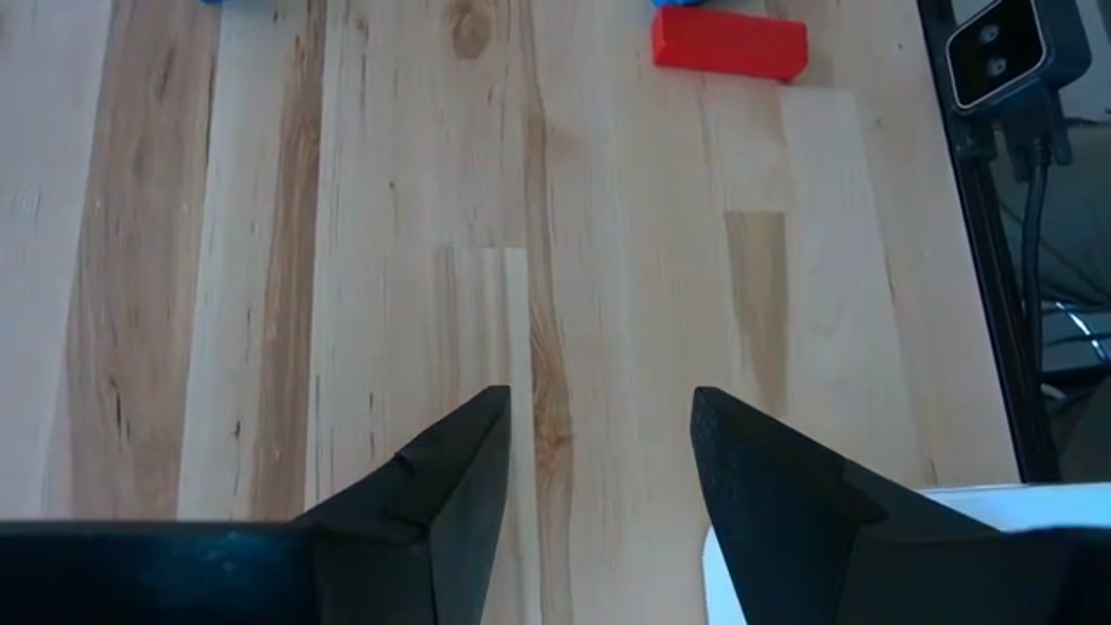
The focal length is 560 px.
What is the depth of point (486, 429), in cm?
8.4
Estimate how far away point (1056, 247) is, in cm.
28.3
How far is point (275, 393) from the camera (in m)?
0.22
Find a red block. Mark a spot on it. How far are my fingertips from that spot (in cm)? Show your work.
Where the fingertips would meet: pixel (611, 416), depth ≈ 11.0 cm
Red block: pixel (707, 40), depth ≈ 27.2 cm
Forward = object depth - fingertip depth = 27.2 - 11.0 = 16.2 cm
Right of the fingertips ≈ 6.2 cm
Down from the fingertips ≈ -15.4 cm
Straight-line distance = sqrt(forward^2 + right^2 + down^2) = sqrt(16.2^2 + 6.2^2 + (-15.4)^2) = 23.2 cm
